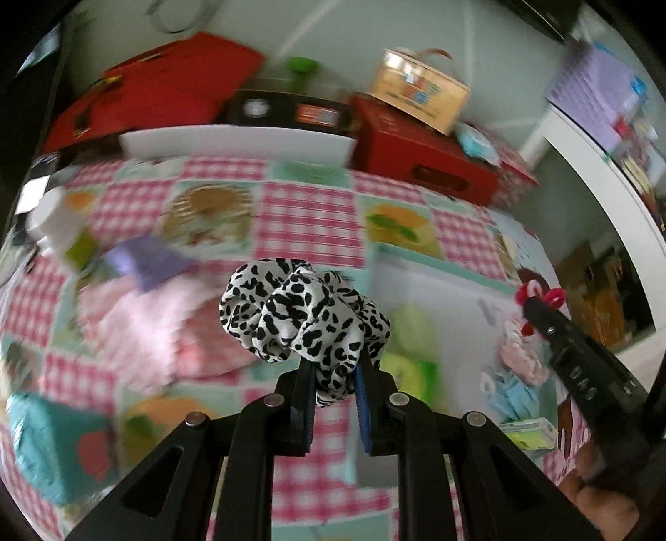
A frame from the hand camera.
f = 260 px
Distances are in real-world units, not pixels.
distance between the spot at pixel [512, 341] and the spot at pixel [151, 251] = 40.5 cm.
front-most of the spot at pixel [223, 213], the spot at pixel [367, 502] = The spot at pixel [367, 502].
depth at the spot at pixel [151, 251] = 19.6 cm.
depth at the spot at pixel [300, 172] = 33.0 cm.
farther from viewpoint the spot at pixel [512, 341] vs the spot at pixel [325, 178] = The spot at pixel [325, 178].
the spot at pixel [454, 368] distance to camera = 24.0 cm.
